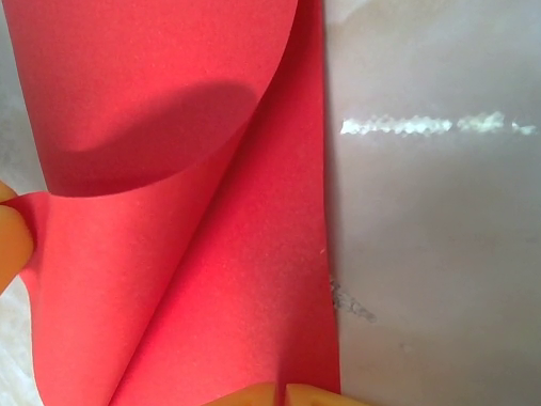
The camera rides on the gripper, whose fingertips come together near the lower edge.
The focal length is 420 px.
**Question:** Give the end-effector-frame move to the red paper seen at column 176, row 277, all three parts. Use inches.
**Answer:** left 1.0, up 0.9, forward 0.6

